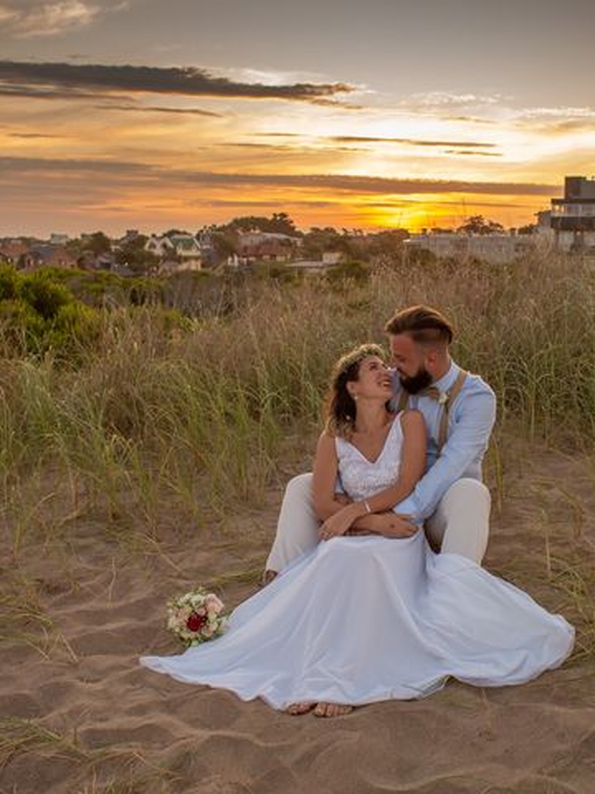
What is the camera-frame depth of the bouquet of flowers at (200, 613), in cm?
425.0
